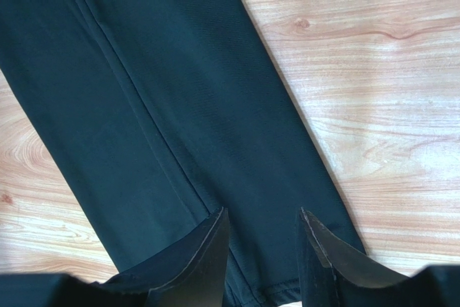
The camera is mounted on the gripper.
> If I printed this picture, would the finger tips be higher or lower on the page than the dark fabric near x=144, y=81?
lower
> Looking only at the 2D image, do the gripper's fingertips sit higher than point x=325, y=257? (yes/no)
yes
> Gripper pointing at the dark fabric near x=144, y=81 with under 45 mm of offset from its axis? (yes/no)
no
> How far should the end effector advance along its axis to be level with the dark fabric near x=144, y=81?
13.9 cm
